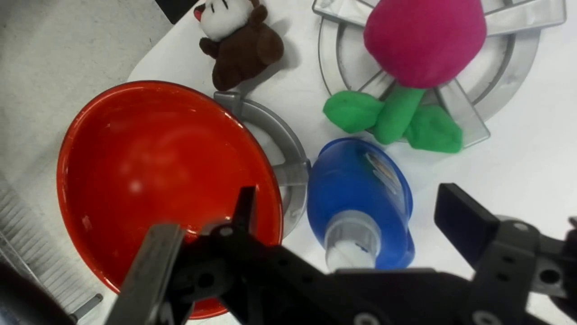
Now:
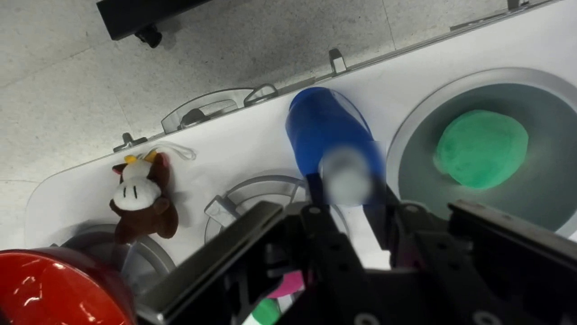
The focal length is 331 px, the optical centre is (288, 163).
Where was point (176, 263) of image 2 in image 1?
[292, 127]
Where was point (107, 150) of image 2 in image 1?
hidden
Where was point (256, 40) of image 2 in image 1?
out of view
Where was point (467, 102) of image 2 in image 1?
out of view
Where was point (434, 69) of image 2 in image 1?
out of view
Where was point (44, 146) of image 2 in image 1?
hidden
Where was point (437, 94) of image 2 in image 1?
out of view
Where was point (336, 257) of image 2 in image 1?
on the gripper
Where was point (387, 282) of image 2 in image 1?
on the gripper
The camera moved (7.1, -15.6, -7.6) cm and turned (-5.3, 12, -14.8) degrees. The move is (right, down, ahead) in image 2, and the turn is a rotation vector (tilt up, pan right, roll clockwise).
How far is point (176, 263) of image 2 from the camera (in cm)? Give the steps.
Match in image 1: (292, 127)
Lens distortion: small
With the camera's turn undone = (292, 127) rotated by (5.3, -12, 14.8) degrees = (236, 88)
Disparity in y = 88 - 263 = -175 px
Pixels from centre = 88 - 163 = -75 px
Depth = (focal length × move down - pixels from centre × move ahead) / disparity = (331 × (-15.6) - (-75) × (-7.6)) / (-175) = (-5163.6 - 570) / (-175) = -5733.6 / (-175) = 32.8 cm
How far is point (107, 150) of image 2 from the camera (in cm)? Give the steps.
Match in image 1: hidden, so can't triangulate
Depth by eye ≈ 82.1 cm
